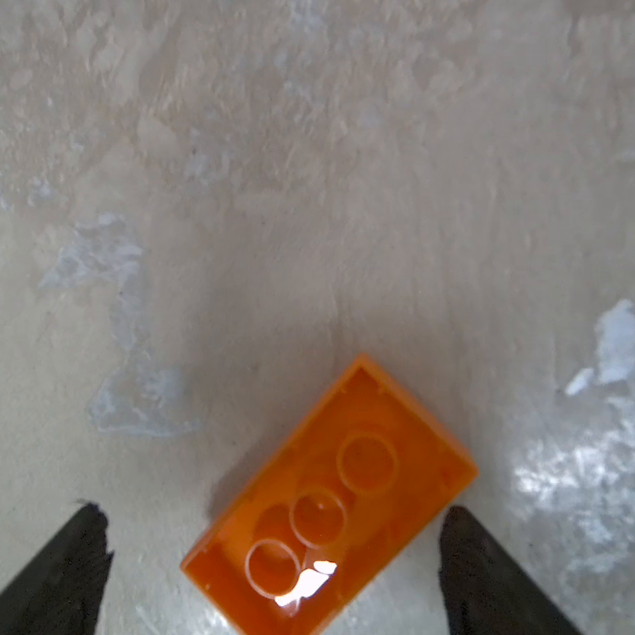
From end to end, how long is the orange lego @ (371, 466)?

approx. 64 millimeters

